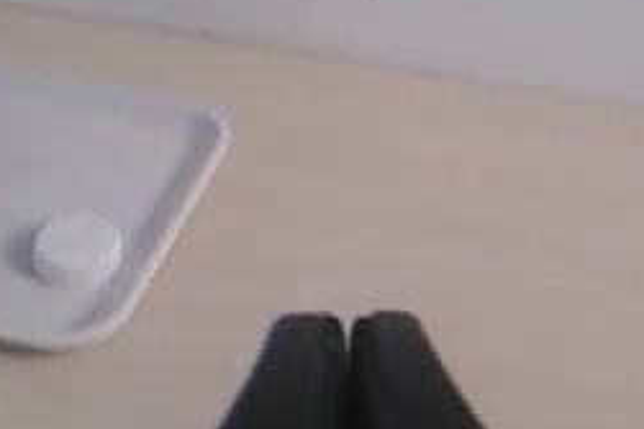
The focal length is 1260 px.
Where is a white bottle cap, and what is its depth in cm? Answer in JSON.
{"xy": [78, 247], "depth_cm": 60.6}
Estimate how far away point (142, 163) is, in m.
0.673
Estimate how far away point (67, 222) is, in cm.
62.1
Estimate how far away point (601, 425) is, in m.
0.538
